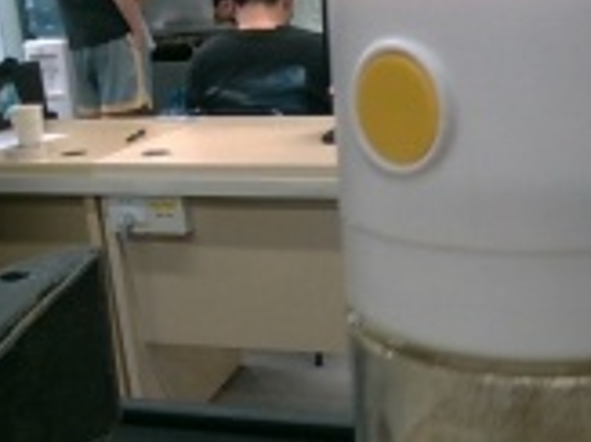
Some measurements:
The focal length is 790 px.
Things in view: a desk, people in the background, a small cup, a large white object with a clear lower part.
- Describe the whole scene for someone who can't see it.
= This is a slightly blurry indoor view of what looks like an office, with light wood desks across the middle. A large pale object with a see-through lower part fills the right side up close. Behind the desks, one person in a dark top is seen from behind and another is standing at the left, partly cut off by the frame.
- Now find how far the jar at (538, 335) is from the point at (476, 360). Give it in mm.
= 9
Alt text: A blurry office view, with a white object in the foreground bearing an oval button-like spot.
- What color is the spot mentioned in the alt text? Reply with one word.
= Yellow
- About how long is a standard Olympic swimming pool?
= 50 meters
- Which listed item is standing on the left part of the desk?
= The small cup
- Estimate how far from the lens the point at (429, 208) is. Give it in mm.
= 96
